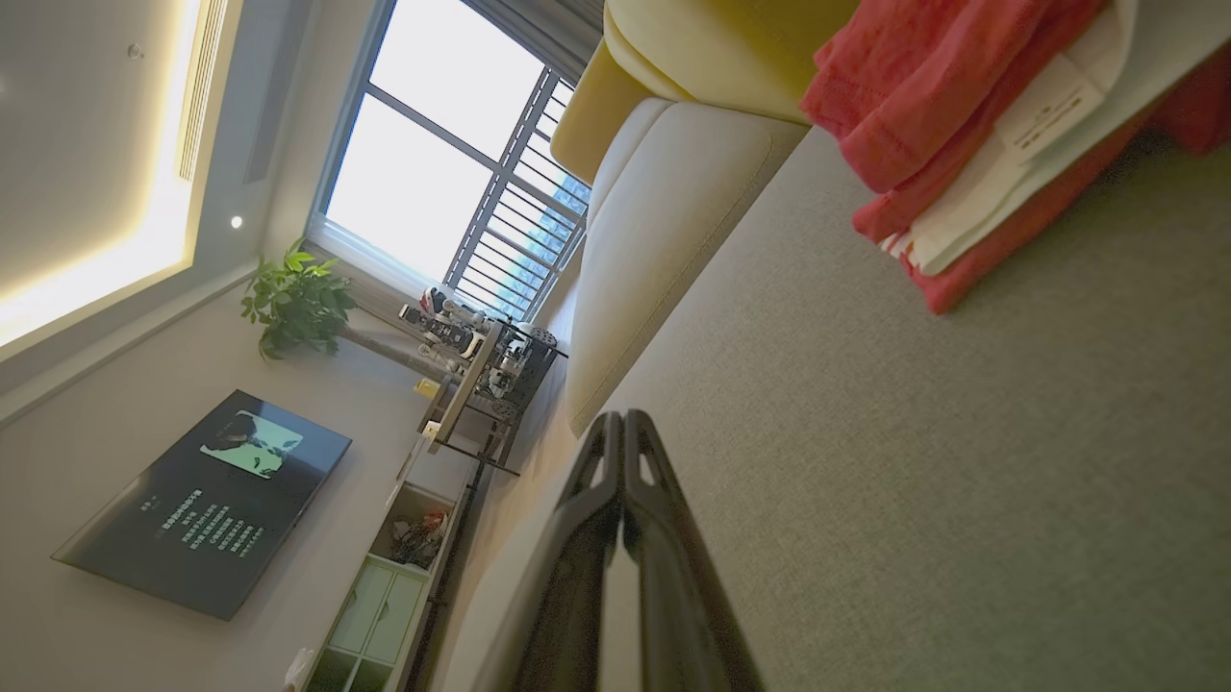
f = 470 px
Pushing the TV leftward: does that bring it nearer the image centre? No.
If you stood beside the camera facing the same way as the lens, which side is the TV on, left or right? Left.
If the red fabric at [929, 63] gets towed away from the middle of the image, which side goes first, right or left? Right.
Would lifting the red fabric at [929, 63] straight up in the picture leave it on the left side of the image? No.
